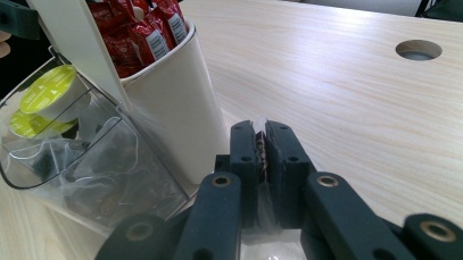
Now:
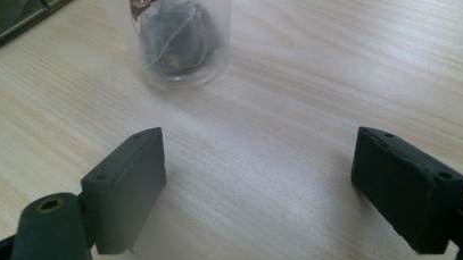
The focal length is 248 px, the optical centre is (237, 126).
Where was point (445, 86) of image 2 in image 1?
out of view
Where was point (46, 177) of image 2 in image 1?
out of view
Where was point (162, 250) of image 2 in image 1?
out of view
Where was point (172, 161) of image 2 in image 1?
out of view
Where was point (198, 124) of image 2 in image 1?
out of view
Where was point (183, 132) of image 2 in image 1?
out of view
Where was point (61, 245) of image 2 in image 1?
on the gripper
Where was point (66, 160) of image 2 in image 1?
out of view
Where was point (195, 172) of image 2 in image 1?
out of view
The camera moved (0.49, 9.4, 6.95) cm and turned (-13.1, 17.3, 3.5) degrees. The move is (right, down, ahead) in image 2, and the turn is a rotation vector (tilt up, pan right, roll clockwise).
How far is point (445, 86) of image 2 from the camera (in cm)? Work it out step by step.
Same point in image 1: out of view, so can't triangulate
Estimated depth ~ 12.7 cm
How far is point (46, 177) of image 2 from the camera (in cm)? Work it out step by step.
Same point in image 1: out of view, so can't triangulate
Estimated depth ~ 10.5 cm
